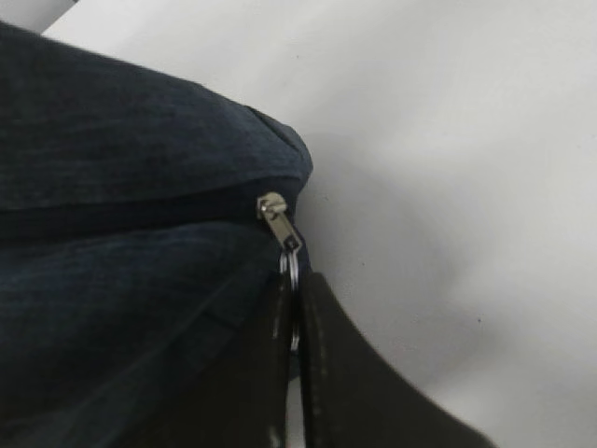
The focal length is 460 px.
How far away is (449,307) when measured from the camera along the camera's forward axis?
7.10 inches

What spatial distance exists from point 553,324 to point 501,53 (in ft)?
0.471

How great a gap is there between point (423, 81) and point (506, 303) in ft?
0.433

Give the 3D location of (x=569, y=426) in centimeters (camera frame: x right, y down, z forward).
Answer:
(8.4, 6.9, 14.4)

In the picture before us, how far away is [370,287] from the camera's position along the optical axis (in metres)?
0.200

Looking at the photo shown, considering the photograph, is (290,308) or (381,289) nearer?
(290,308)

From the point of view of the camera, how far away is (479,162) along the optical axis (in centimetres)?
20.8

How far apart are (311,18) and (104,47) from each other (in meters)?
0.277

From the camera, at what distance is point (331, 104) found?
277 mm

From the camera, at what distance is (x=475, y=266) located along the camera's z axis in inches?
7.24

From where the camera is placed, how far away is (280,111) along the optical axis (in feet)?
0.976

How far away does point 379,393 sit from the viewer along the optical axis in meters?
0.068

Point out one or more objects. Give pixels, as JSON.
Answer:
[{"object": "slider", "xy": [277, 217]}]

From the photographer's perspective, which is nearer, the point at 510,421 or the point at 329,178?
the point at 510,421

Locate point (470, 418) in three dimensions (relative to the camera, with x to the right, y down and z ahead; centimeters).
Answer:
(5.8, 7.2, 15.8)

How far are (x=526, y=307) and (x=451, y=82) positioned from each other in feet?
0.415

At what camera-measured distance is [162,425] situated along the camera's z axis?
60 mm

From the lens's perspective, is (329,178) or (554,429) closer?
(554,429)
